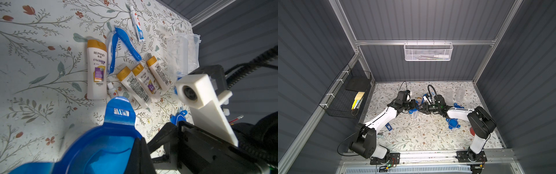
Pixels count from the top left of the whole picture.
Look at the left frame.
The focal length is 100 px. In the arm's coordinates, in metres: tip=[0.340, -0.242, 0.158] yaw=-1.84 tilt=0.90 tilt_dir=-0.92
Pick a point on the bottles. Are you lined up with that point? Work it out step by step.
Bottles: pixel (138, 85)
Spot straight below the gripper: (97, 124)
Gap right in the picture ≈ 0.091 m
Gap up in the picture ≈ 0.087 m
Picture right, in the arm's axes = (cos(yaw), sin(yaw)) = (cos(-1.84), sin(-1.84)) = (-0.266, -0.964)
Picture up, in the arm's axes = (-sin(yaw), cos(yaw)) = (0.964, -0.266)
Move = gap right × picture right + gap up × picture up = 0.091 × (-0.266, -0.964) + 0.087 × (0.964, -0.266) = (0.060, -0.111) m
Goal = tip + move = (0.340, -0.242) + (0.060, -0.111) = (0.400, -0.353) m
Length of the move = √(0.060² + (-0.111)²) = 0.126 m
Lined up (within 0.02 m)? 0.126 ≥ 0.02, so no
